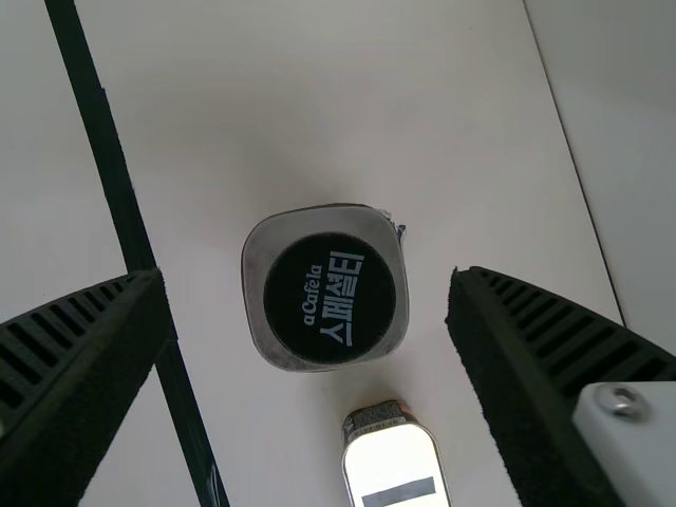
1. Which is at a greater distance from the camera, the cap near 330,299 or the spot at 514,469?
The cap near 330,299, I'd say.
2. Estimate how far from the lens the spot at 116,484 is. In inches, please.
It's 10.8in away.
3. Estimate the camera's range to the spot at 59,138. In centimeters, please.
About 27.8cm.
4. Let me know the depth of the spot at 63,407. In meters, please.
The spot at 63,407 sits about 0.067m away.
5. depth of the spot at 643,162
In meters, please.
Roughly 0.245m from the viewpoint.
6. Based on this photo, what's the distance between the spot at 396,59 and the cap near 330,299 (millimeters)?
Roughly 231mm.
